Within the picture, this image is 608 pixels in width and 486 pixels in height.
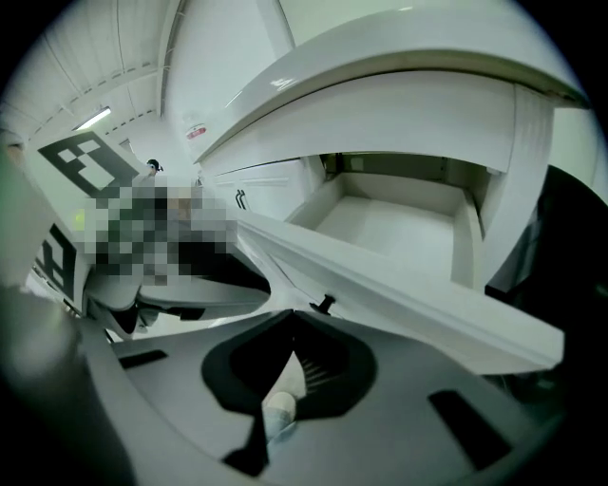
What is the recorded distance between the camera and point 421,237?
188 millimetres

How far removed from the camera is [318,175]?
0.261 metres

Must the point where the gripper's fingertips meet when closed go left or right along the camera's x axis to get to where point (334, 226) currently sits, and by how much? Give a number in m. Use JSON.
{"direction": "right", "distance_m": 0.072}

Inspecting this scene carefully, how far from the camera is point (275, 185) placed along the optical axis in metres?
0.311

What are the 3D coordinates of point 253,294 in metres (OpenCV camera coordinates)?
(-0.037, 0.041, 0.107)

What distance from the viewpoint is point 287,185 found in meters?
0.288

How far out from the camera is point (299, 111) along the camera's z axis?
0.539ft

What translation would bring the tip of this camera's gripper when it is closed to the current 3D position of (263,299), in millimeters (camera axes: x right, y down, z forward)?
(-24, -5, 7)

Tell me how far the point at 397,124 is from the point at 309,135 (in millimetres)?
122

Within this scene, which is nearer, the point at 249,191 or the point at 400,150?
the point at 400,150

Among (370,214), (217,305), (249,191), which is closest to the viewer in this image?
(217,305)

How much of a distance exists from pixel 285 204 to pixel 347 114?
22.8 cm

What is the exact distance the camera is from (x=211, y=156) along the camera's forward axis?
42.8 centimetres

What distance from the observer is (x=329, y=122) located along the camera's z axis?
154mm

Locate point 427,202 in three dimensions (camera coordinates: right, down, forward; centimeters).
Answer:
(22.0, -7.0, 19.4)

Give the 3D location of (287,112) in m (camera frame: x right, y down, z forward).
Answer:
(-0.020, -0.201, 0.175)

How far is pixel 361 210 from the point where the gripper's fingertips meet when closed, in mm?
233

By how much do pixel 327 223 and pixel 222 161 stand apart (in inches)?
15.77

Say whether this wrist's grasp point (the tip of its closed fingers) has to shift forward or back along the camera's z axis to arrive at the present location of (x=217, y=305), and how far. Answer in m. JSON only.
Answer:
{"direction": "back", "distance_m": 0.023}

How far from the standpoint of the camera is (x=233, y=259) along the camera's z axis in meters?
0.130

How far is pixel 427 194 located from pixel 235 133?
0.416 meters

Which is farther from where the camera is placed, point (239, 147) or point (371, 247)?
point (239, 147)

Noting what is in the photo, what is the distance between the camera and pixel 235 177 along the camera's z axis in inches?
16.15

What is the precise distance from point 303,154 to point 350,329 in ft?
0.790

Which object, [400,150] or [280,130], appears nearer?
[400,150]

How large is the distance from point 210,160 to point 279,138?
41.1 centimetres

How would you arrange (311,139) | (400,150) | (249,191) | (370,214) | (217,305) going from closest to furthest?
(217,305), (400,150), (311,139), (370,214), (249,191)
